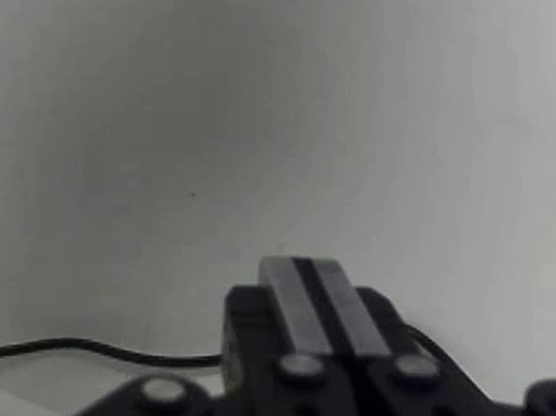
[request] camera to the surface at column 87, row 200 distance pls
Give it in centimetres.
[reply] Roughly 57.0 centimetres.
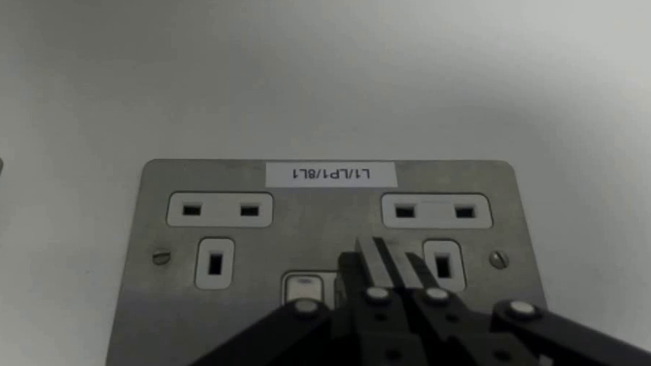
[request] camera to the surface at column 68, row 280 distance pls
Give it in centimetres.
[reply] Roughly 17.0 centimetres.
